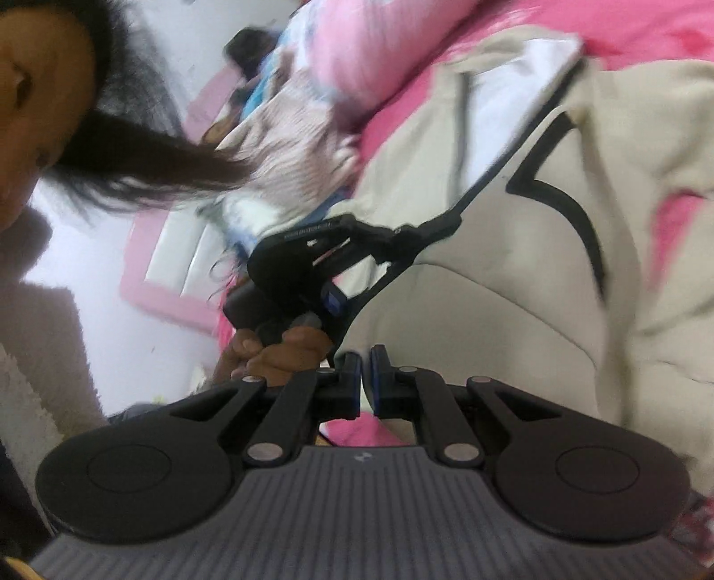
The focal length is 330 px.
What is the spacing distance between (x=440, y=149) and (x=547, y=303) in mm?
297

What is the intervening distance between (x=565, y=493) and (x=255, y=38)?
173.5cm

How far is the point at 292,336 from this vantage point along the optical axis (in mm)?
236

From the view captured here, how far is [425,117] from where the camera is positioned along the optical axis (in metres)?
0.471

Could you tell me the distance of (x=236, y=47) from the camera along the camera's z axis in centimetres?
119.5

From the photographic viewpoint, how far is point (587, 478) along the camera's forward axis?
4.5 cm

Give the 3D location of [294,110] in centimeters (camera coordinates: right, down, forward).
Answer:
(-16.5, -42.2, 70.2)

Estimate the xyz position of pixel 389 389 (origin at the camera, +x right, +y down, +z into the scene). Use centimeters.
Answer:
(0.7, 2.9, 9.4)

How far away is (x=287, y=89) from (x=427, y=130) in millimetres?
435

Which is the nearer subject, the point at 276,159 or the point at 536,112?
the point at 536,112

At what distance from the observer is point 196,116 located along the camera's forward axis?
1.302m

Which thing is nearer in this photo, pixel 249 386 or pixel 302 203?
pixel 249 386

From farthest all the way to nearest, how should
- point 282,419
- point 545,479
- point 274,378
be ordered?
point 274,378 → point 282,419 → point 545,479

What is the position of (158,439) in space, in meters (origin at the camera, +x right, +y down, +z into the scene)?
(-0.043, 0.032, 0.055)

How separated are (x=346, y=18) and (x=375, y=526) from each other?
72.9cm

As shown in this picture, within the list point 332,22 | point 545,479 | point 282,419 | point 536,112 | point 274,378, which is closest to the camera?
point 545,479

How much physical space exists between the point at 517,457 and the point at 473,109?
18.02 inches

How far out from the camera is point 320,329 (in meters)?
0.248

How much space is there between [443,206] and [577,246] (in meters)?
0.193

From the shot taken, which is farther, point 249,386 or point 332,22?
point 332,22

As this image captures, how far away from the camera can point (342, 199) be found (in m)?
0.713

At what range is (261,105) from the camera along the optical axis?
2.386ft

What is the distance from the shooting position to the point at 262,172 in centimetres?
65.1
